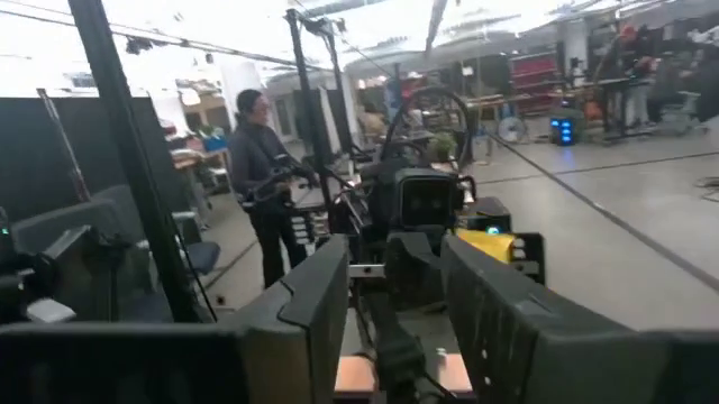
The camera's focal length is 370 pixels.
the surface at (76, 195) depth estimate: 233.5 centimeters
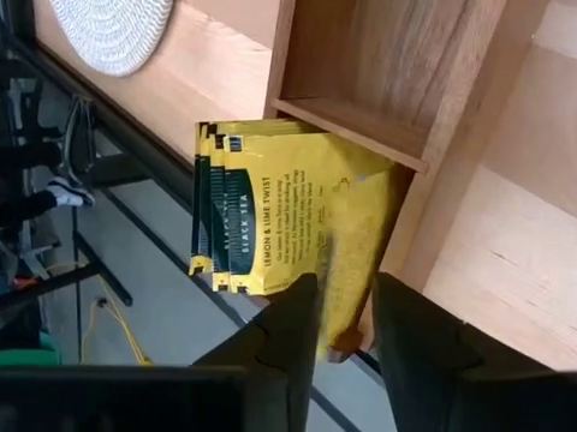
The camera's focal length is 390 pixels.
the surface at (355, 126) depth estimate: 14.5 centimeters
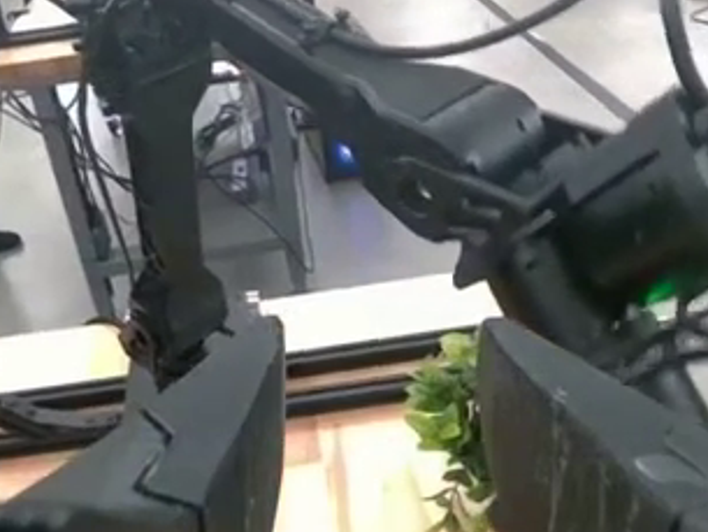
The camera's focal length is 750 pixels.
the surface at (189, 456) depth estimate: 6.8 centimeters
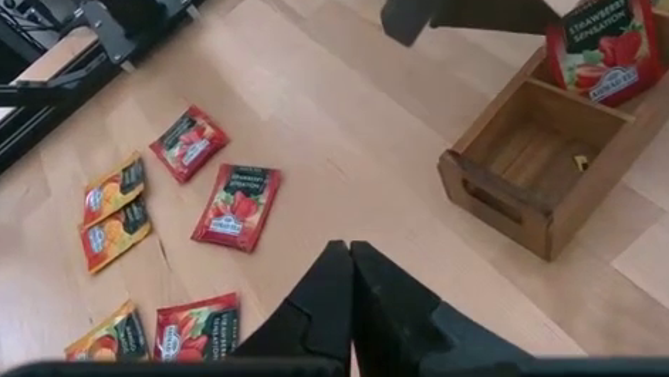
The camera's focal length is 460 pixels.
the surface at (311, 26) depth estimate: 48.2 centimeters
